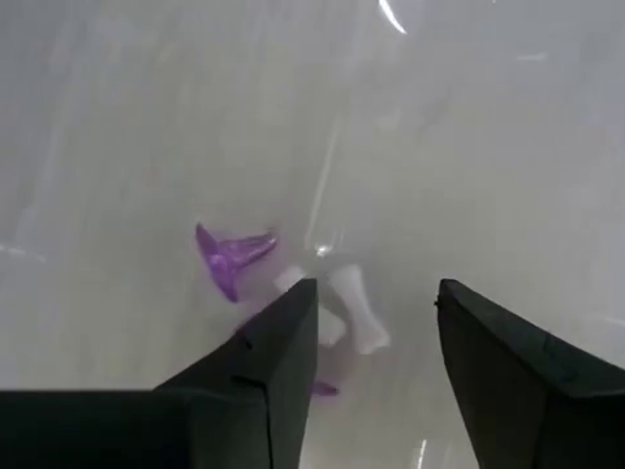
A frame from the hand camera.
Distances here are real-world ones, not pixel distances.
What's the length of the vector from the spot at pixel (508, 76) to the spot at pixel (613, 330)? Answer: Around 8.4 cm, point to point.
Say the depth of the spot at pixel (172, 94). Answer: 13.7 cm, roughly.
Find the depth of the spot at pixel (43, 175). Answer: It's 13.6 cm away.
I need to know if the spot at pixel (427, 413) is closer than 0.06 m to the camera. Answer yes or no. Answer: No
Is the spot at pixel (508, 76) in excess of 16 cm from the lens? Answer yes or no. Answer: No
